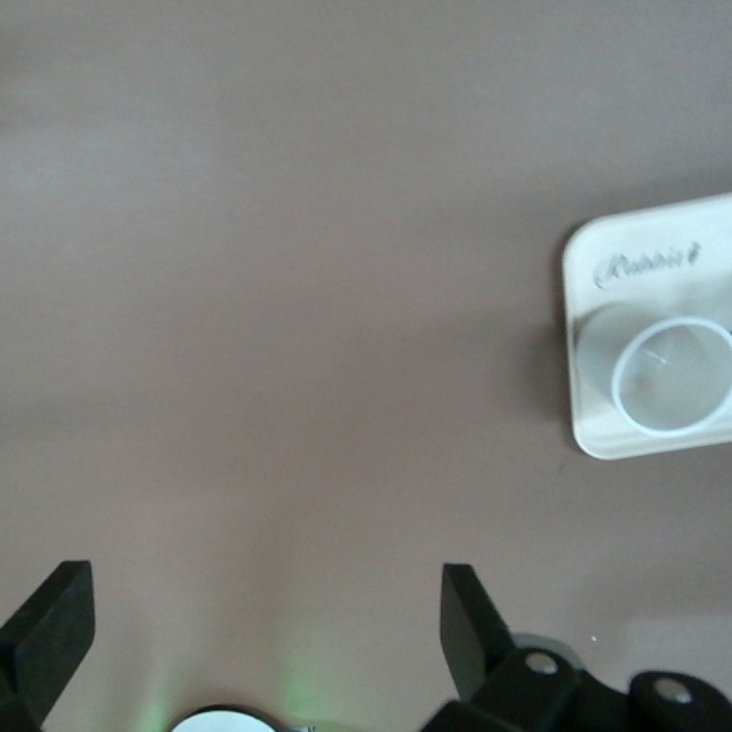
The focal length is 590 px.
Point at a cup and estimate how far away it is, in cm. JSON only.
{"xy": [674, 372], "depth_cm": 51.3}
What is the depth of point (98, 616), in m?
0.637
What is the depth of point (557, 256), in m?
0.506
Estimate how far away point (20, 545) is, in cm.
61.2
